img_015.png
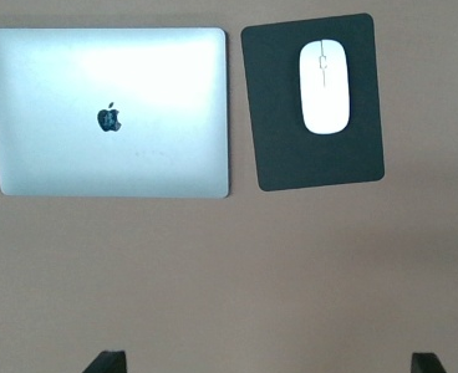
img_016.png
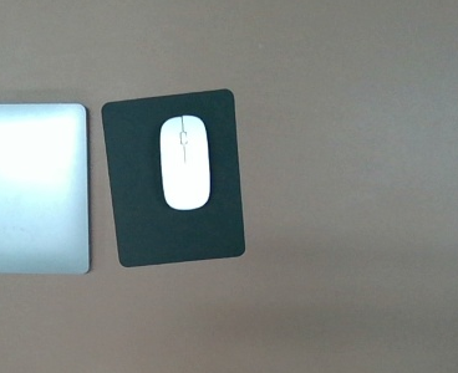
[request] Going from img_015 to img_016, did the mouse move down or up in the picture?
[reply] down
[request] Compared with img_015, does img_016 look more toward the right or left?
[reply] right
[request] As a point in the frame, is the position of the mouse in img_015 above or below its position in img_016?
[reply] above
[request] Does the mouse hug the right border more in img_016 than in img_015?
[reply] no
